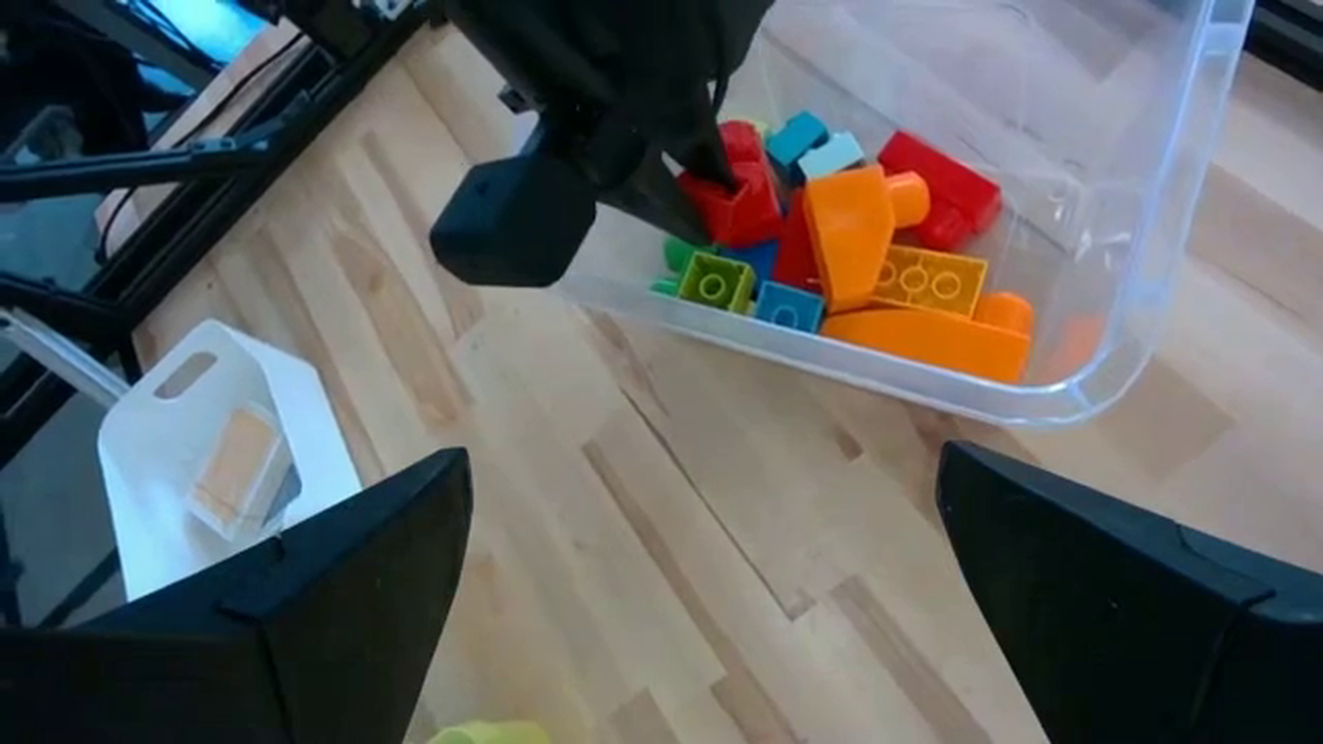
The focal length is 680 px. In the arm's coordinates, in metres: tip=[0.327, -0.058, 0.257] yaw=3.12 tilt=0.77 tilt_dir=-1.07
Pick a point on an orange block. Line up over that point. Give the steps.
Orange block: pixel (939, 339)
Where the gripper would land: (909, 547)
Gap right in the picture ≈ 0.028 m
Gap up in the picture ≈ 0.095 m
Picture right, in the arm's axes = (cos(yaw), sin(yaw)) = (cos(3.12), sin(3.12)) = (-1.000, 0.022)
Picture up, in the arm's axes = (-sin(yaw), cos(yaw)) = (-0.022, -1.000)
Move = gap right · picture right + gap up · picture up = 0.028 · (-1.000, 0.022) + 0.095 · (-0.022, -1.000) = (-0.030, -0.094) m
Goal = tip + move = (0.327, -0.058) + (-0.030, -0.094) = (0.297, -0.152) m
Distance to move = √((-0.030)² + (-0.094)²) = 0.099 m
Lined up already (within 0.02 m)? 0.099 ≥ 0.02, so no
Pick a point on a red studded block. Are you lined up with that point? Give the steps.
Red studded block: pixel (728, 207)
Where the gripper would land: (909, 547)
Gap right in the picture ≈ -0.050 m
Gap up in the picture ≈ 0.146 m
Picture right, in the arm's axes = (cos(yaw), sin(yaw)) = (cos(3.12), sin(3.12)) = (-1.000, 0.022)
Picture up, in the arm's axes = (-sin(yaw), cos(yaw)) = (-0.022, -1.000)
Move = gap right · picture right + gap up · picture up = -0.050 · (-1.000, 0.022) + 0.146 · (-0.022, -1.000) = (0.047, -0.147) m
Goal = tip + move = (0.327, -0.058) + (0.047, -0.147) = (0.374, -0.205) m
Distance to move = √(0.047² + (-0.147)²) = 0.154 m
Lined up (within 0.02 m)? 0.154 ≥ 0.02, so no
